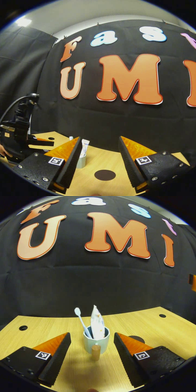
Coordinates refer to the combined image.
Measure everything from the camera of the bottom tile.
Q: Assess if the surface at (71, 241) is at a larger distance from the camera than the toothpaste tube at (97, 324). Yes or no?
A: yes
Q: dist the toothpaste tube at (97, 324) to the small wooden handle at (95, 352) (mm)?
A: 86 mm
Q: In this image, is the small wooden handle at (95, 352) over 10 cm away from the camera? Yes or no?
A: yes
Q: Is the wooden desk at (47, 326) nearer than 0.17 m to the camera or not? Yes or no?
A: no
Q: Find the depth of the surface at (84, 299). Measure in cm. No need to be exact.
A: 46 cm
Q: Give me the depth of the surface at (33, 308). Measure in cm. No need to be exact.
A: 43 cm
